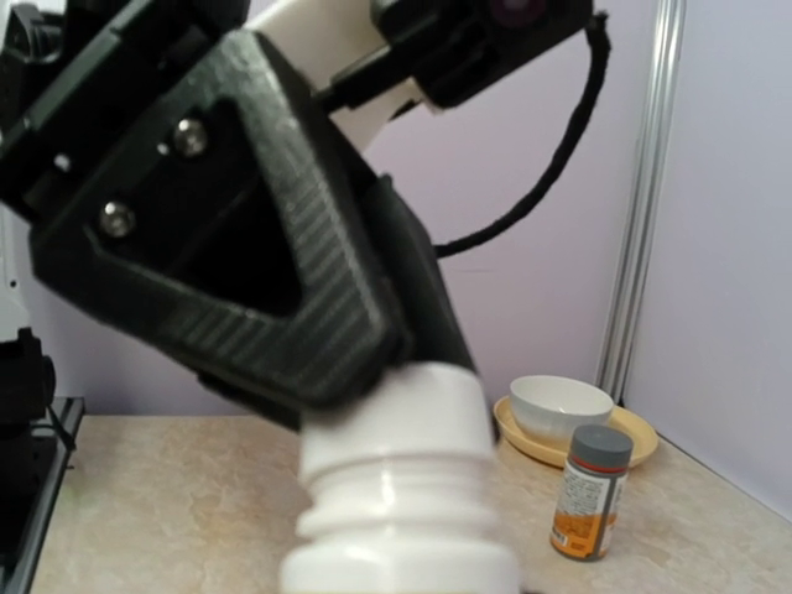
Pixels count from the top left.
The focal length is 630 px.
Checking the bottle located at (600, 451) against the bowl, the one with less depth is the bottle.
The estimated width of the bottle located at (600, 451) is 4.8 centimetres.
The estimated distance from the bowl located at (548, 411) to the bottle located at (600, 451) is 17.8 centimetres.
